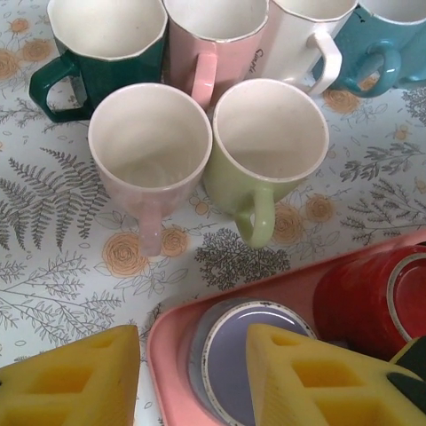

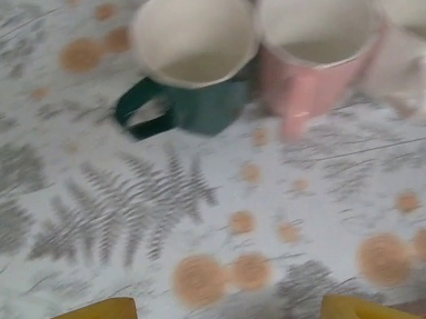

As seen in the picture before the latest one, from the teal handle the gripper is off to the right.
